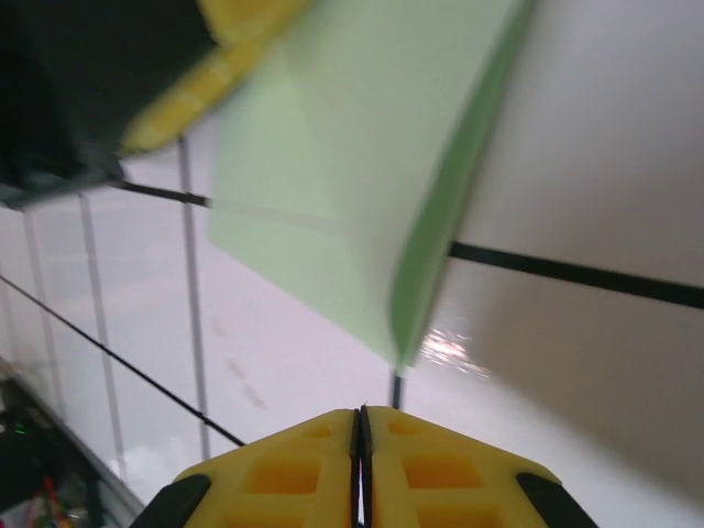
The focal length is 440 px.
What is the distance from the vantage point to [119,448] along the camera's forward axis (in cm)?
27.8

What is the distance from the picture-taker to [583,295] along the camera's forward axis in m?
0.088

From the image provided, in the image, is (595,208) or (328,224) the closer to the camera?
(595,208)

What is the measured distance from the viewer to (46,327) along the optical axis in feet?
1.052

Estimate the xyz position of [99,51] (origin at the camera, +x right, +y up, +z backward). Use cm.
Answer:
(-4.8, 4.1, -8.1)

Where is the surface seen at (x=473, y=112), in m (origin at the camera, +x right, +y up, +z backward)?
(0.026, 0.034, -0.093)

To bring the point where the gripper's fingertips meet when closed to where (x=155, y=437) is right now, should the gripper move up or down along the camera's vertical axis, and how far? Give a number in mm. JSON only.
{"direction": "down", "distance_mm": 58}

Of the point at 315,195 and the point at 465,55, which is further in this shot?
the point at 315,195

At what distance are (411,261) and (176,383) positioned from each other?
0.492ft

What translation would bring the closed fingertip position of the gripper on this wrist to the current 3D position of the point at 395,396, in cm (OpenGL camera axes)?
(1.0, -0.2, -3.1)

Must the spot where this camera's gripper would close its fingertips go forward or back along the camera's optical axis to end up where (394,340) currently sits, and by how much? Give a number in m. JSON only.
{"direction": "forward", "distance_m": 0.027}

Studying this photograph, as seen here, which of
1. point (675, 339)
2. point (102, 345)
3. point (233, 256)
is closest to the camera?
point (675, 339)

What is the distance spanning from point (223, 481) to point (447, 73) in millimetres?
90

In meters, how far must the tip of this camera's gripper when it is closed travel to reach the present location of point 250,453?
0.030

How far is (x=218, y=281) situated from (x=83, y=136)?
0.286 feet

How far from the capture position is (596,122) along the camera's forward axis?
80 millimetres

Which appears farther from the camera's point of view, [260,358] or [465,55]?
[260,358]

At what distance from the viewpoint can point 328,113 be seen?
0.118 metres

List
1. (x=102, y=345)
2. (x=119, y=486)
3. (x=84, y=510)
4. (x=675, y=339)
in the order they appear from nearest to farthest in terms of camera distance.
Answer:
1. (x=675, y=339)
2. (x=102, y=345)
3. (x=119, y=486)
4. (x=84, y=510)

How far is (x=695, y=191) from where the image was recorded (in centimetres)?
7.3

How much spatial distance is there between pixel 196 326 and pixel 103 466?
20.3 cm

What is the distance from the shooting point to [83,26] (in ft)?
0.261

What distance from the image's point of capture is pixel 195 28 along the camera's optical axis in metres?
0.084

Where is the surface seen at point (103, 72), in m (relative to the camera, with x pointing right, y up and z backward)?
(-0.048, 0.038, -0.083)

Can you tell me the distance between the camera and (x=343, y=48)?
0.361 ft

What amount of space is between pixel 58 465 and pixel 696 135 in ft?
1.440

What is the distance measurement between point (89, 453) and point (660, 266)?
377mm
